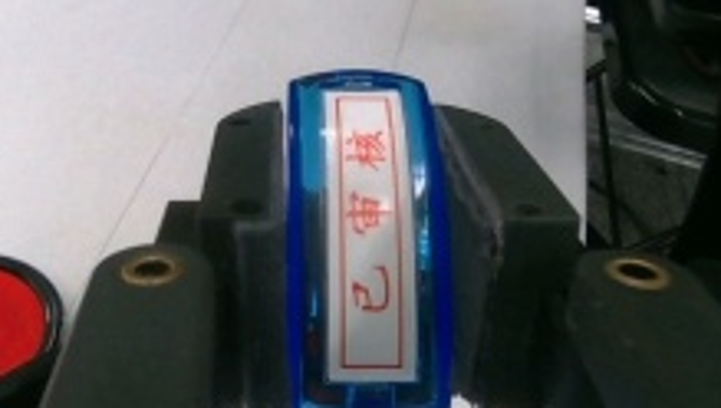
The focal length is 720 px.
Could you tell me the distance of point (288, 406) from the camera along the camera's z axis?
94mm

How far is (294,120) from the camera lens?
0.344 ft

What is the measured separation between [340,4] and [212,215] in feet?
1.183

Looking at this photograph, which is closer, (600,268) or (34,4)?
(600,268)

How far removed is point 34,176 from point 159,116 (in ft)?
0.215

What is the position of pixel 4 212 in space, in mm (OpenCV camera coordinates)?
(-148, 3, 286)

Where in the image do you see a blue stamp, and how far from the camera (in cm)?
(367, 255), 9.6 cm

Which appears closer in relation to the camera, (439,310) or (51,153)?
(439,310)

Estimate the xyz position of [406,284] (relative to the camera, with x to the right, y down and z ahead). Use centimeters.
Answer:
(0.6, 1.1, 9.6)

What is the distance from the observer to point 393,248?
9.7 cm

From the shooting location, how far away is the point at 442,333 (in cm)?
9.7

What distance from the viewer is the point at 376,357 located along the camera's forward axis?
0.095 meters

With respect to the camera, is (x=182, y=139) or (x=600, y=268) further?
(x=182, y=139)

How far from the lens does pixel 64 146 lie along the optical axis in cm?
31.6

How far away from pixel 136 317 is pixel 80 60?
32.0 cm

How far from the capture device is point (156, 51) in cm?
37.0

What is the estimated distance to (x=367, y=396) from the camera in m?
0.094
